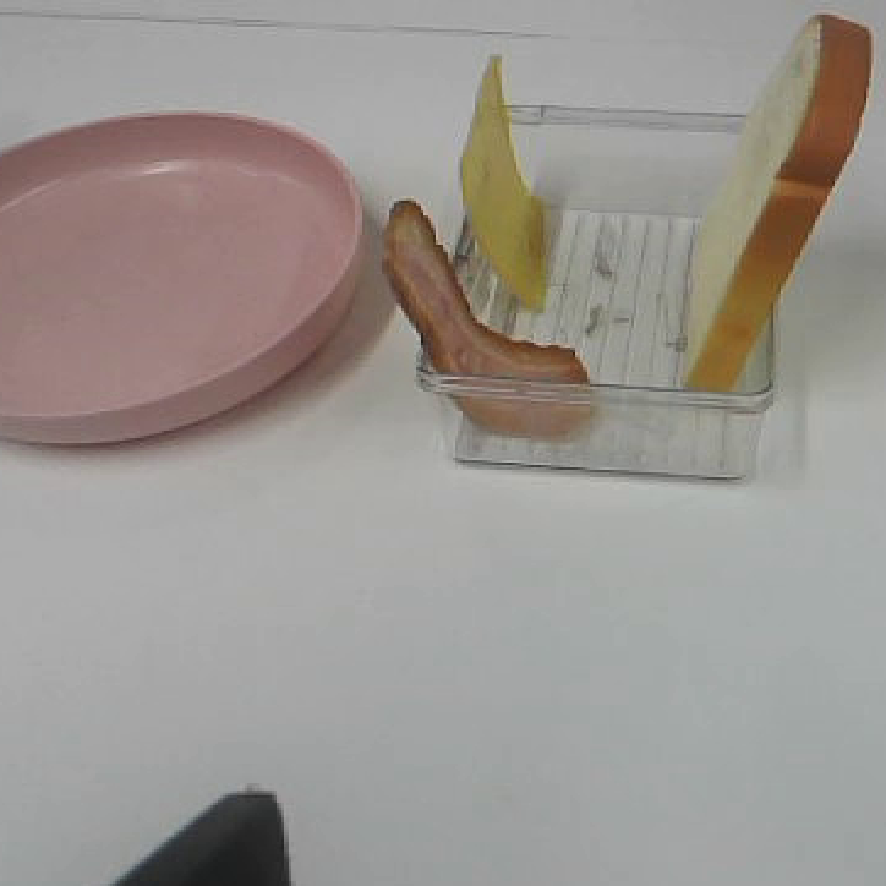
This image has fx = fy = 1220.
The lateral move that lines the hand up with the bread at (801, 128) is 7 cm to the right.
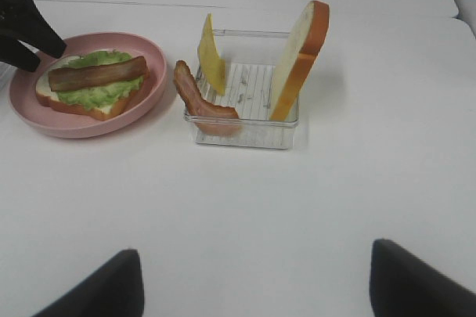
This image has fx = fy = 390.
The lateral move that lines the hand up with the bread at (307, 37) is 7 cm to the right.
